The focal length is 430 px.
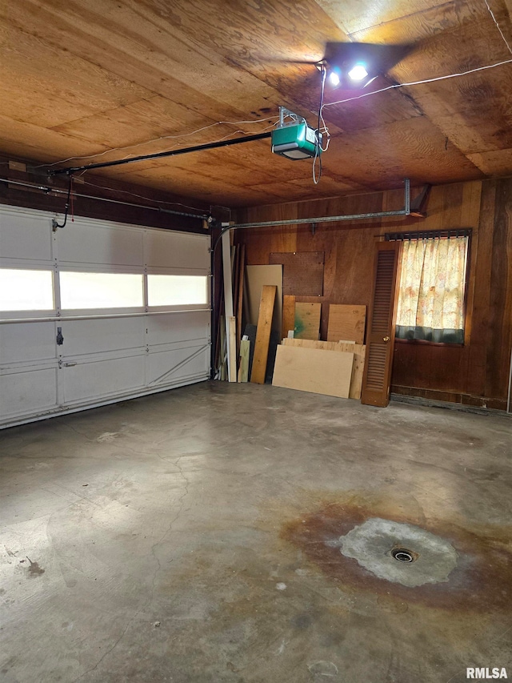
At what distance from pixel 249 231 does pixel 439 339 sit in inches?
137

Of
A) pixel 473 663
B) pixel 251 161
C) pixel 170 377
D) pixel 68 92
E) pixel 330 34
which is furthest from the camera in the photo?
pixel 170 377

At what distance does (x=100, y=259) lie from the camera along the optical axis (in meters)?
5.23

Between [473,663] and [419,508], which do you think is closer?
[473,663]

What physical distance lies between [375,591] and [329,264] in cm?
488

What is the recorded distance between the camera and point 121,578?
2242 millimetres

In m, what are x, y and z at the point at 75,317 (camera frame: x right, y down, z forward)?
(-2.10, -0.28, 4.99)

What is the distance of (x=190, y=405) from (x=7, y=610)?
3.54m

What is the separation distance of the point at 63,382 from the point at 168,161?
2.74 m

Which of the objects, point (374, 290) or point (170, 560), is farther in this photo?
point (374, 290)

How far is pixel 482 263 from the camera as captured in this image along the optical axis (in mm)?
5137

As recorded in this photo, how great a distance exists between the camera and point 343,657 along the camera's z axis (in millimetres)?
1767

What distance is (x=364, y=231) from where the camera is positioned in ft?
19.7

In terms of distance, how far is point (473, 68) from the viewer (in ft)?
8.20

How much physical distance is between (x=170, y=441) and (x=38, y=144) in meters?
3.06

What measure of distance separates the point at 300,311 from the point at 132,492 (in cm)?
413

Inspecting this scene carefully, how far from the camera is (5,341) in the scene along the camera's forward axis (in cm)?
442

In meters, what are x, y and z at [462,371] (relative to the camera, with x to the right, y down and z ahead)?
(2.57, 0.37, 5.32)

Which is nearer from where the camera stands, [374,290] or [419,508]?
[419,508]

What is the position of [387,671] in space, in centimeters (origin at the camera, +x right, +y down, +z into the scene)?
(52, 131, 171)

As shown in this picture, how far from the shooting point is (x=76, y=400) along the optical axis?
5113 mm

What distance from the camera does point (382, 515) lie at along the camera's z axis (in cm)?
288

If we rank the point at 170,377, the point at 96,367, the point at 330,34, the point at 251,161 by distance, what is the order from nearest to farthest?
1. the point at 330,34
2. the point at 251,161
3. the point at 96,367
4. the point at 170,377
